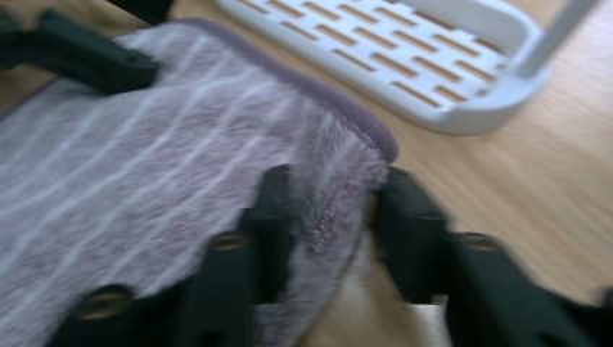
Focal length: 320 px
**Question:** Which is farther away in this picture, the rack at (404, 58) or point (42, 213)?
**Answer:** the rack at (404, 58)

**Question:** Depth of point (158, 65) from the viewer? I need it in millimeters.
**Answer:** around 129mm

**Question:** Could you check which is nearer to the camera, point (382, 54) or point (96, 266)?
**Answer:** point (96, 266)

